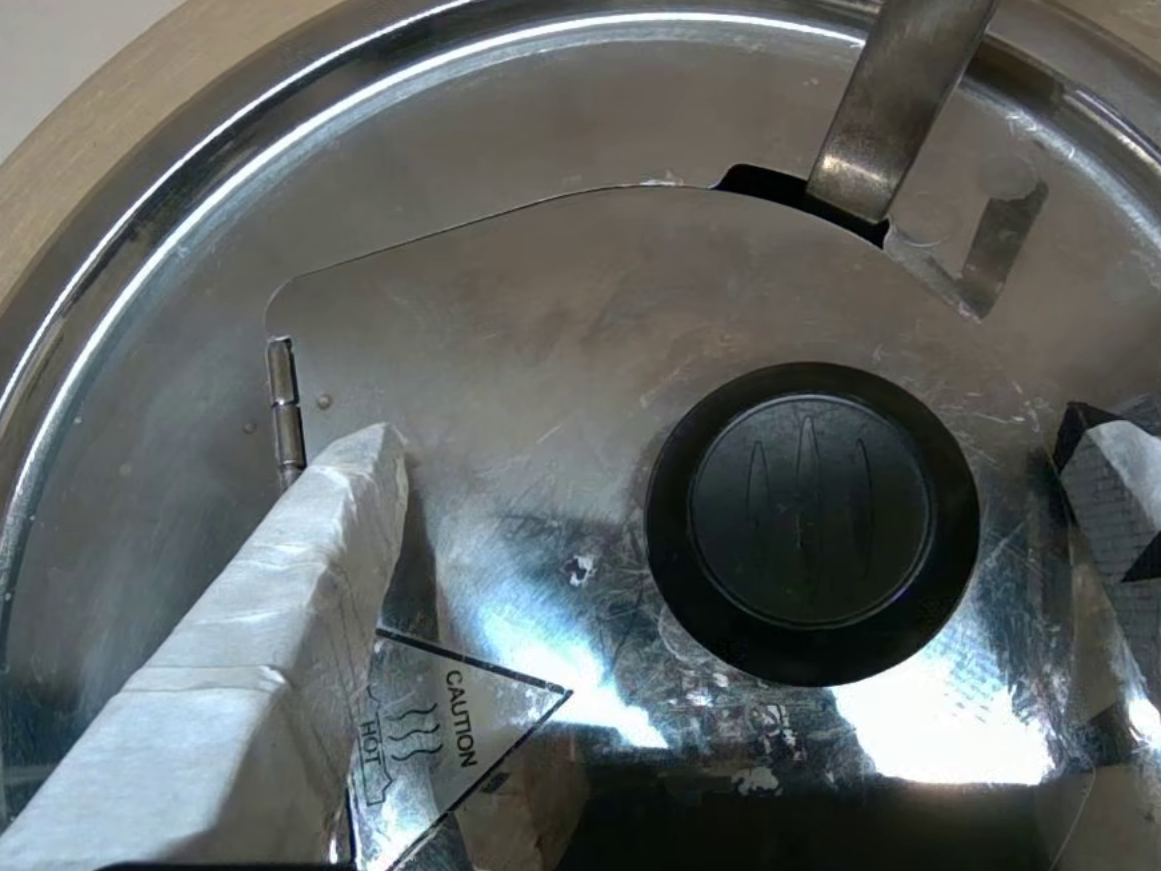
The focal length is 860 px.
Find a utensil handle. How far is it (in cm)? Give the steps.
Position in the image: (896, 107)
Edge pixels: (852, 74), (938, 114)
Size in the image = √((938 - 852)² + (114 - 74)²) = 95 px
Real size ≈ 1.4 cm
Distance from the camera = focal length × real size / size in the image = 860 × 1.4 / 95 = 12.7 cm
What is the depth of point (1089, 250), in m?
0.139
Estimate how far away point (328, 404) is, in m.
0.146
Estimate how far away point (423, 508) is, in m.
0.105
